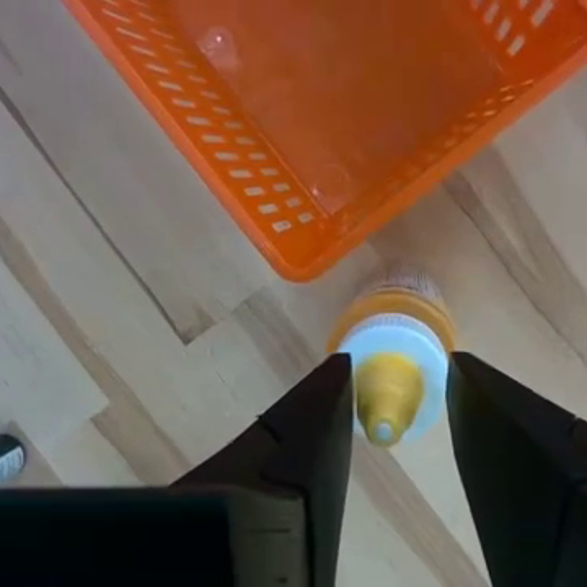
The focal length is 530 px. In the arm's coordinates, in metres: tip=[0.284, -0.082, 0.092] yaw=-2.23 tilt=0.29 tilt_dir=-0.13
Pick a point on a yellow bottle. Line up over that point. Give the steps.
Yellow bottle: pixel (393, 328)
Spot straight below the gripper: (413, 383)
Gap right in the picture ≈ -0.004 m
Gap up in the picture ≈ 0.012 m
Picture right, in the arm's axes = (cos(yaw), sin(yaw)) = (cos(-2.23), sin(-2.23)) = (-0.612, -0.790)
Picture up, in the arm's axes = (-sin(yaw), cos(yaw)) = (0.790, -0.612)
Move = gap right * picture right + gap up * picture up = -0.004 * (-0.612, -0.790) + 0.012 * (0.790, -0.612) = (0.012, -0.004) m
New position = tip + move = (0.284, -0.082) + (0.012, -0.004) = (0.296, -0.086) m
Length of the move = sqrt(0.012^2 + (-0.004)^2) = 0.013 m
Lined up to begin with (within 0.02 m)? 0.013 < 0.02, so yes
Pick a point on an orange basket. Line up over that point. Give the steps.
Orange basket: pixel (325, 100)
Spot straight below the gripper: (413, 383)
Gap right in the picture ≈ -0.040 m
Gap up in the picture ≈ 0.081 m
Picture right, in the arm's axes = (cos(yaw), sin(yaw)) = (cos(-2.23), sin(-2.23)) = (-0.612, -0.790)
Picture up, in the arm's axes = (-sin(yaw), cos(yaw)) = (0.790, -0.612)
Move = gap right * picture right + gap up * picture up = -0.040 * (-0.612, -0.790) + 0.081 * (0.790, -0.612) = (0.088, -0.018) m
New position = tip + move = (0.284, -0.082) + (0.088, -0.018) = (0.372, -0.100) m
Length of the move = sqrt(0.088^2 + (-0.018)^2) = 0.090 m
Lined up to begin with (within 0.02 m)? 0.090 >= 0.02, so no
